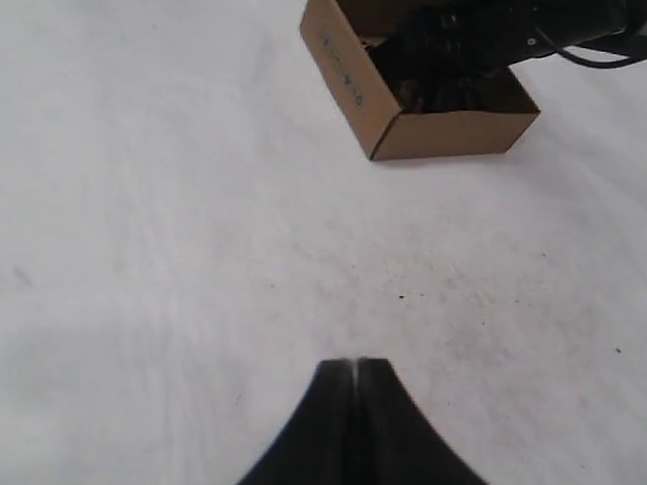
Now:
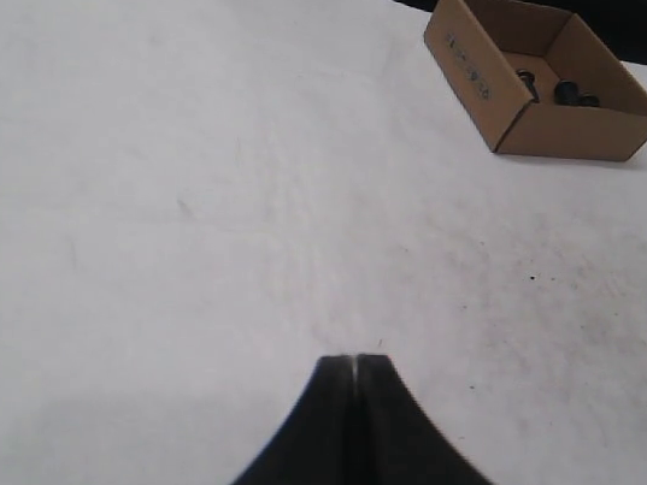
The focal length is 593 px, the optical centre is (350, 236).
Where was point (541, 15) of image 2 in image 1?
[420, 0]
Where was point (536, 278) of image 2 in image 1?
[406, 297]
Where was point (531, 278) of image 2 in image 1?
[401, 297]
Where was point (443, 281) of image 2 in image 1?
[311, 314]
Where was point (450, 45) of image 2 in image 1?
[323, 43]
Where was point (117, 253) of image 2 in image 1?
out of view
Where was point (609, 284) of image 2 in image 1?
[477, 292]
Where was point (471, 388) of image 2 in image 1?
hidden
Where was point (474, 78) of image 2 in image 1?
[347, 82]
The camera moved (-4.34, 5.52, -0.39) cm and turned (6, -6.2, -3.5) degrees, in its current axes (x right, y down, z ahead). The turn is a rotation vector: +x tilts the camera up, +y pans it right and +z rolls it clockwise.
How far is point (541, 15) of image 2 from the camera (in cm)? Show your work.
In image 1: (420, 0)
Lens distortion: small
With the camera's turn undone = (420, 0) rotated by (-6, 6.2, 3.5) degrees = (495, 72)
Shift in y = 72 - 15 = 57 px
Pixels from centre = 72 - 236 = -164 px
Depth = (focal length * move down - pixels from centre * move ahead) / shift = (593 * 5.52 - (-164) * (-0.39)) / 57 = (3273.36 - 63.96) / 57 = 3209.4 / 57 = 56.3 cm
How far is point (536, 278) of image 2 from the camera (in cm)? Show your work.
In image 1: (406, 297)
Lens distortion: small
With the camera's turn undone = (406, 297) rotated by (-6, 6.2, 3.5) degrees = (467, 368)
Shift in y = 368 - 278 = 90 px
Pixels from centre = 368 - 236 = 132 px
Depth = (focal length * move down - pixels from centre * move ahead) / shift = (593 * 5.52 - 132 * (-0.39)) / 90 = (3273.36 - (-51.48)) / 90 = 3324.84 / 90 = 36.9 cm
